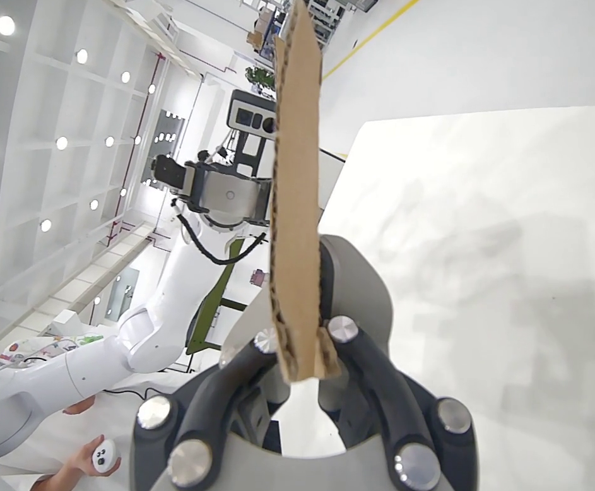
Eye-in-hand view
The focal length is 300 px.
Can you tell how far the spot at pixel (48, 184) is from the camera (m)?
~5.218 meters
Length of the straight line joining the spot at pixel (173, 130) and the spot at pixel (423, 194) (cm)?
~730.8 centimeters
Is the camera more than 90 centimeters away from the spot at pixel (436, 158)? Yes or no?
No
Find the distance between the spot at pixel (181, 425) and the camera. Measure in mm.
~70 millimeters
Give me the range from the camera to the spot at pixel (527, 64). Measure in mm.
~1040 millimeters
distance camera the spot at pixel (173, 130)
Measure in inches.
~261.4 inches
